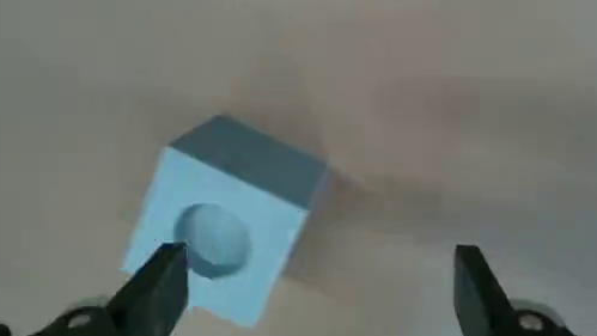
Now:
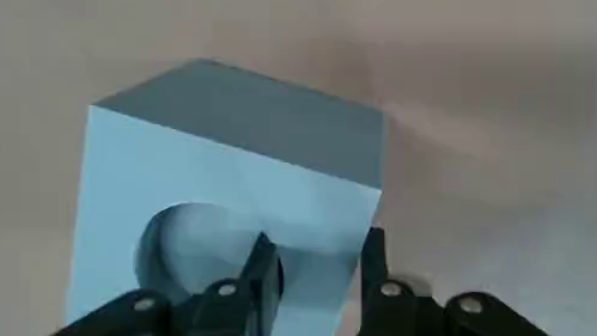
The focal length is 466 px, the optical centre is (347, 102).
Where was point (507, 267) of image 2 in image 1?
[408, 258]
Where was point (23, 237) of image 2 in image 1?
[82, 221]
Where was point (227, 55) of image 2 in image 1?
[232, 108]
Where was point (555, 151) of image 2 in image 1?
[438, 181]
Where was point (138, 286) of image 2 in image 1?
[172, 242]
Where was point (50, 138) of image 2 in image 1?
[110, 154]
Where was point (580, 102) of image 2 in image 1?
[453, 151]
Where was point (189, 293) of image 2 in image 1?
[200, 251]
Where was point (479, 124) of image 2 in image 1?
[389, 161]
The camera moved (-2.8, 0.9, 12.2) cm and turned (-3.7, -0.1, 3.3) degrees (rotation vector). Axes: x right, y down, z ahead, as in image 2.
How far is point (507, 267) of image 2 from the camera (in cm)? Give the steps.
Match in image 1: (408, 258)
Lens distortion: small
Corrected for the turn = (408, 258) rotated by (3.7, 0.1, -3.3) degrees = (416, 222)
Parallax in x = 416 - 507 = -91 px
Pixels from centre = 416 - 347 = 69 px
Depth = (focal length · move right - pixels from centre · move ahead) / parallax = (466 · (-2.8) - 69 · 12.2) / (-91) = (-1304.8 - 841.8) / (-91) = -2146.6 / (-91) = 23.6 cm
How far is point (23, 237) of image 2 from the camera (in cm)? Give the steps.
Match in image 1: (82, 221)
Lens distortion: small
Corrected for the turn = (82, 221) rotated by (3.7, 0.1, -3.3) degrees = (93, 204)
Parallax in x = 93 - 23 = 70 px
Pixels from centre = 93 - 347 = -254 px
Depth = (focal length · move right - pixels from centre · move ahead) / parallax = (466 · (-2.8) - (-254) · 12.2) / 70 = (-1304.8 - (-3098.8)) / 70 = 1794 / 70 = 25.6 cm
